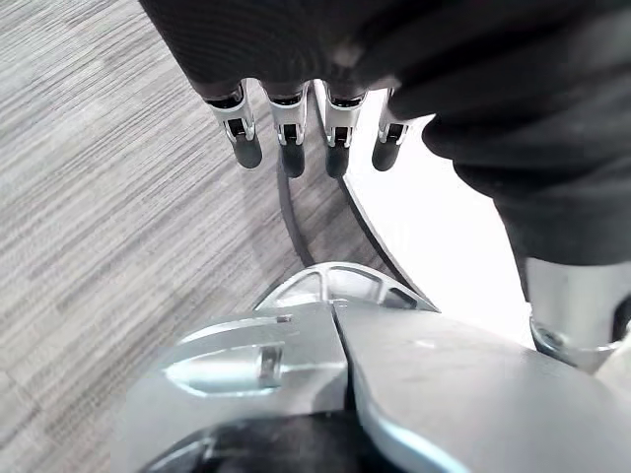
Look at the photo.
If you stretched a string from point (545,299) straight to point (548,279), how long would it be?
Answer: 0.6 centimetres
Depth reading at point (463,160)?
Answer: 6.1 centimetres
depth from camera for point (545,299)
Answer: 6.8 centimetres
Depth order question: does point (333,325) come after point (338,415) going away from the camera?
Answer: yes
